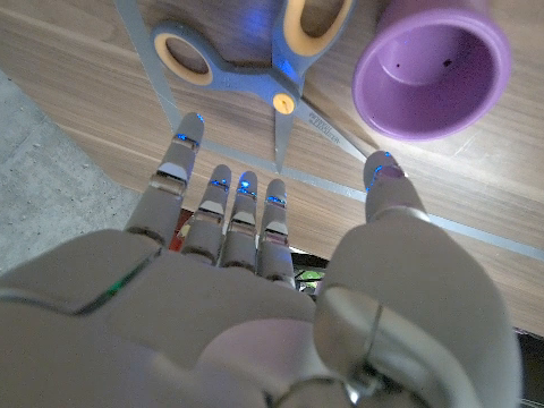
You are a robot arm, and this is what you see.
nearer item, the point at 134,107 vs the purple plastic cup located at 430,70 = The purple plastic cup located at 430,70.
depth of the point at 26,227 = 40.9 centimetres.
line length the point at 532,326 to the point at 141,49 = 77.9 centimetres.
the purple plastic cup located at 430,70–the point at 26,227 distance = 54.5 centimetres.
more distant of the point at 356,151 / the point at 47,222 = The point at 47,222.
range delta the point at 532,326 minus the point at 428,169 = 26.5 centimetres.
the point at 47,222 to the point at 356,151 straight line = 49.6 centimetres.
